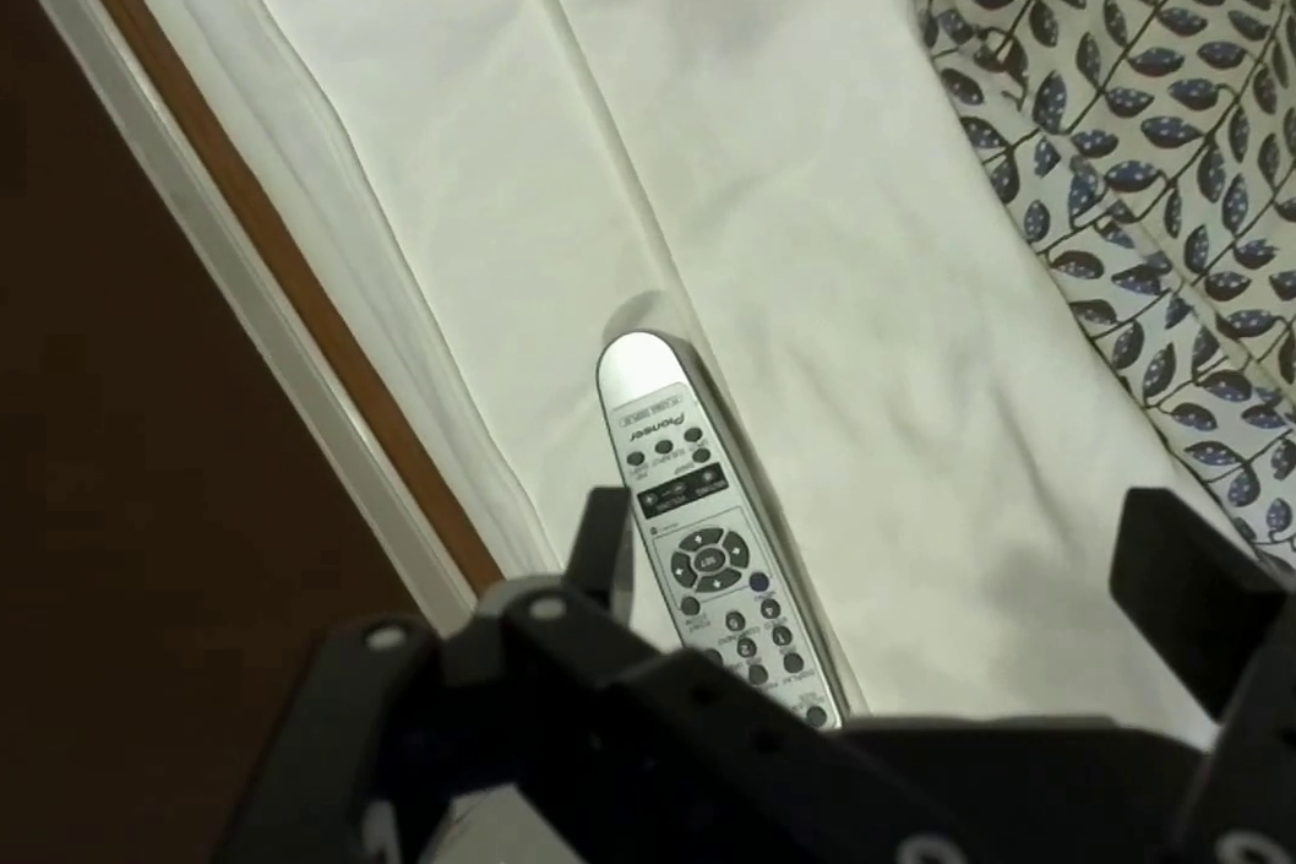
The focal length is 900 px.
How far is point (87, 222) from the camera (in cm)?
144.8
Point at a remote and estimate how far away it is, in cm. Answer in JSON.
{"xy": [723, 565], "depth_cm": 32.7}
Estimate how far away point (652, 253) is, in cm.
34.7
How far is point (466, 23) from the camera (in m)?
0.354
